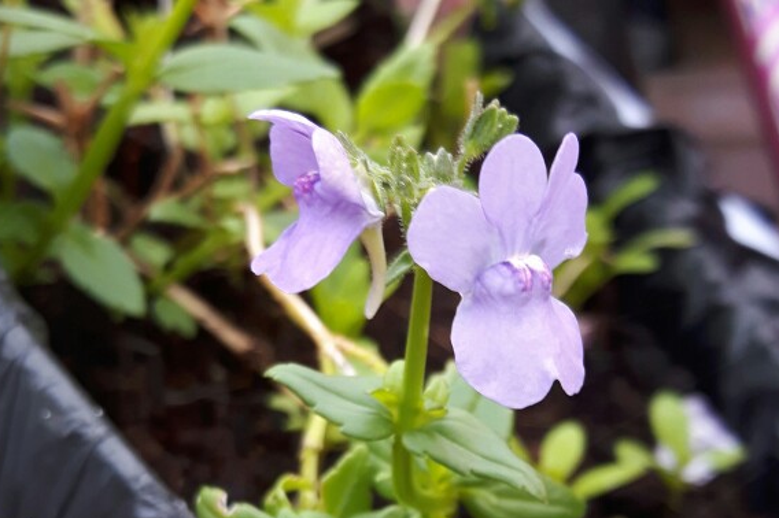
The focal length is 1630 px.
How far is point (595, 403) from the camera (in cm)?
30.4
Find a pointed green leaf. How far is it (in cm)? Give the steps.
Pixel: (236, 69)
Opposite edges: (161, 69), (335, 70)
Size in the image = sqrt((335 - 161)^2 + (70 - 69)^2) = 174 px
Real size ≈ 2.2 cm
Depth = focal length * real size / size in the image = 1630 * 2.2 / 174 = 20.6 cm
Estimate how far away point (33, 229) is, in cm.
22.8
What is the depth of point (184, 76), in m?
0.204
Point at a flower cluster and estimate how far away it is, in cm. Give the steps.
Pixel: (456, 251)
Opposite edges: (255, 117), (573, 314)
Size in the image = sqrt((573 - 255)^2 + (314 - 117)^2) = 374 px
Real size ≈ 3.2 cm
Depth = focal length * real size / size in the image = 1630 * 3.2 / 374 = 13.9 cm
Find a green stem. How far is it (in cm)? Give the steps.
Pixel: (413, 395)
Opposite edges: (408, 504), (418, 269)
Size in the image = sqrt((418 - 408)^2 + (504 - 269)^2) = 235 px
Real size ≈ 2.3 cm
Depth = focal length * real size / size in the image = 1630 * 2.3 / 235 = 16.0 cm
